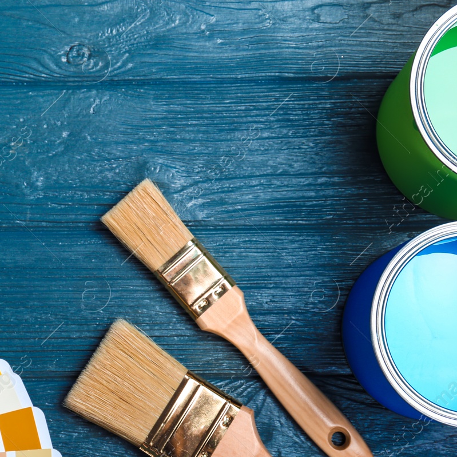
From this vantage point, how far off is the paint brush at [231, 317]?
Approx. 468 mm
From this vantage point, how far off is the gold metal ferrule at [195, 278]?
Approx. 470 mm
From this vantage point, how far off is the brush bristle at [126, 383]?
Approx. 462 mm
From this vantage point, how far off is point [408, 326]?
Approx. 434 mm
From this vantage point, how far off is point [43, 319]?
Approx. 483 mm
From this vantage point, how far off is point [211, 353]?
Approx. 482 mm
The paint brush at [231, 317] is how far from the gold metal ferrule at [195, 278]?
Approx. 31 mm
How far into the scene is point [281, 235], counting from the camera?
Approx. 490 mm
